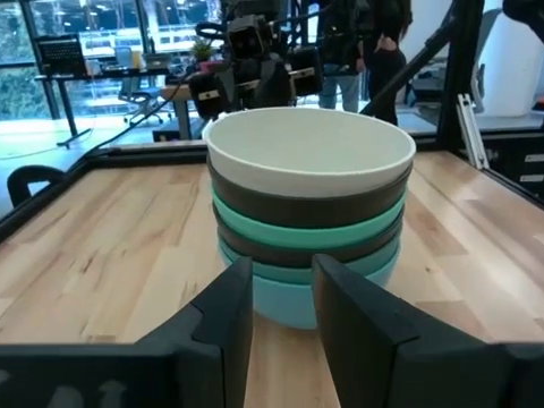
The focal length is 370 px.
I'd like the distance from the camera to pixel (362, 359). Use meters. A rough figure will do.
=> Its depth is about 0.07 m.
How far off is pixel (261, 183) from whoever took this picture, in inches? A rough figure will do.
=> I'd estimate 9 in.
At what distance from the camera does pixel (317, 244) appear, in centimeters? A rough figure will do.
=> 23 cm from the camera.
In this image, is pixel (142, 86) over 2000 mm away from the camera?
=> yep
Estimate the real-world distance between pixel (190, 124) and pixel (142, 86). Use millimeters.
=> That's roughly 2863 mm.
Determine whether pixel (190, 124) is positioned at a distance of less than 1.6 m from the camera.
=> nope
